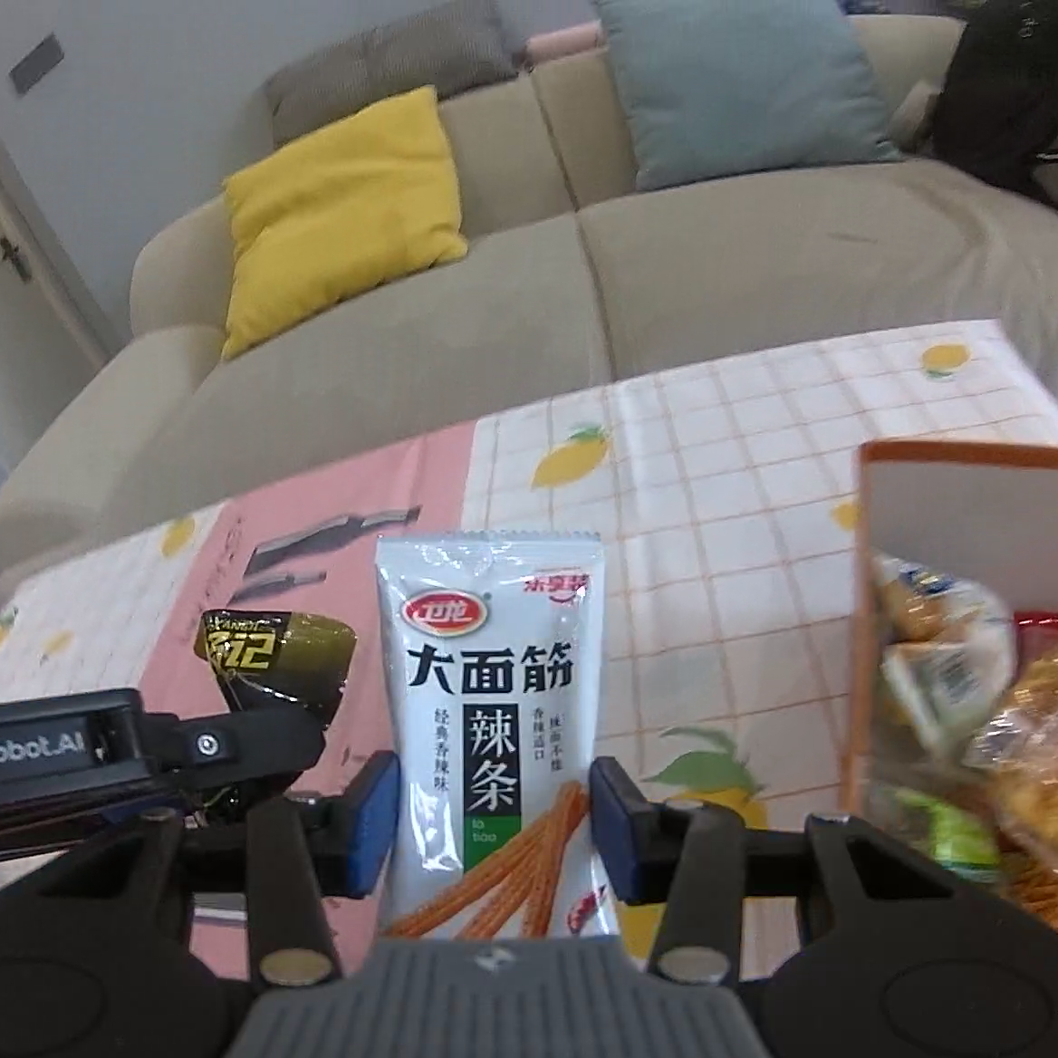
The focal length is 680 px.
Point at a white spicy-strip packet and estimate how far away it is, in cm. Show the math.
Pixel: (489, 619)
Edge pixels: (395, 738), (594, 731)
Apparent size = sqrt((594 - 395)**2 + (738 - 731)**2) = 199 px
Physical size ~ 4.3 cm
Depth = focal length * physical size / apparent size = 680 * 4.3 / 199 = 14.7 cm
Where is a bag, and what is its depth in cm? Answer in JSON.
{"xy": [972, 120], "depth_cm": 60.0}
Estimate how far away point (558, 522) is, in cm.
47.0
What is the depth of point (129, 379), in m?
1.068
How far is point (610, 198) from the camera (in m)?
1.011
